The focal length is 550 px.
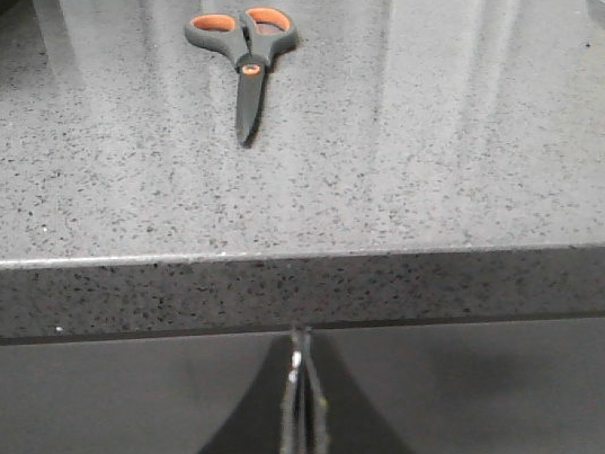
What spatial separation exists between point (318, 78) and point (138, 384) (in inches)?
8.12

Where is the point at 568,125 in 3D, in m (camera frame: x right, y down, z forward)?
(0.139, -0.053, 0.291)

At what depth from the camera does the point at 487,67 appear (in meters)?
0.356

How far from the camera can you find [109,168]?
256 mm

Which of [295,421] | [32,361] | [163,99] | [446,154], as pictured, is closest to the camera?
[295,421]

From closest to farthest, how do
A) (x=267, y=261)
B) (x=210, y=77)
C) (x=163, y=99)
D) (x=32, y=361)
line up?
(x=267, y=261) < (x=32, y=361) < (x=163, y=99) < (x=210, y=77)

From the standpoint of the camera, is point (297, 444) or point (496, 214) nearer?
point (297, 444)

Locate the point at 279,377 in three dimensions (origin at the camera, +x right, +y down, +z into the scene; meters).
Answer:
(-0.004, 0.025, 0.093)

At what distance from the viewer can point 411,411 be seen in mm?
261

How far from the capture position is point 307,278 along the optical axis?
0.214 meters

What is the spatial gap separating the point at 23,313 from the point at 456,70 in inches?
11.06

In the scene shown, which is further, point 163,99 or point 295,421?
point 163,99

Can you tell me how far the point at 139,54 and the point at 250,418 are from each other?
0.341 metres

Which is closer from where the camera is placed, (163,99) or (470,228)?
(470,228)

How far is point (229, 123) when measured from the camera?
0.962ft

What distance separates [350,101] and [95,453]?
22.6 centimetres

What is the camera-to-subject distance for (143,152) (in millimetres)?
268

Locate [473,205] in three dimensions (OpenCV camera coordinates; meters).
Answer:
(0.072, -0.009, 0.233)

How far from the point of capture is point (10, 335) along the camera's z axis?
0.728ft

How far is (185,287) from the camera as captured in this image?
0.213 m

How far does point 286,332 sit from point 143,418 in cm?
8.3

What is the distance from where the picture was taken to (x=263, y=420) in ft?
0.265

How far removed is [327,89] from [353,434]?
0.900 ft
